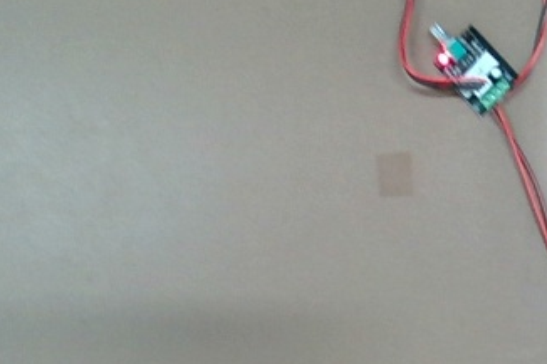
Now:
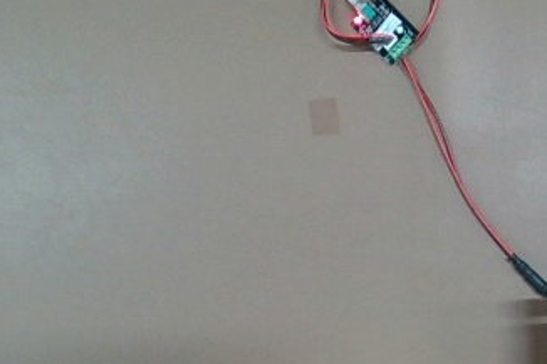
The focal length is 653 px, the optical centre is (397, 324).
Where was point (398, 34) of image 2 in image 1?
[493, 78]
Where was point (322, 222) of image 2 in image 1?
[385, 301]
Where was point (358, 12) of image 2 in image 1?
[444, 49]
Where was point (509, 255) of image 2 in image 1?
out of view
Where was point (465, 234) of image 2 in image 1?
out of view
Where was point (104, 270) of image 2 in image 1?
[124, 343]
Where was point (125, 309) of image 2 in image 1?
out of view
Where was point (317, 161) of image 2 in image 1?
[383, 228]
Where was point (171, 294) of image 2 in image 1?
out of view
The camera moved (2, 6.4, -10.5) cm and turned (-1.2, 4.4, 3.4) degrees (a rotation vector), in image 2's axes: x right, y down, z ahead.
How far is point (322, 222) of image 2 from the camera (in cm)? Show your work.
Match in image 1: (385, 301)
Lens distortion: small
Corrected for the turn = (385, 301) rotated by (1.2, -4.4, -3.4) degrees = (333, 289)
Disparity in y = 289 − 222 = 67 px
Pixels from centre = 289 − 324 = -35 px
Depth = (focal length × move down − pixels from centre × move ahead) / disparity = (653 × 6.4 − (-35) × (-10.5)) / 67 = (4179.2 − 367.5) / 67 = 3811.7 / 67 = 56.9 cm
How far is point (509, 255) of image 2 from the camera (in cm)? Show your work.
Match in image 1: out of view, so can't triangulate
Depth ≈ 56.8 cm
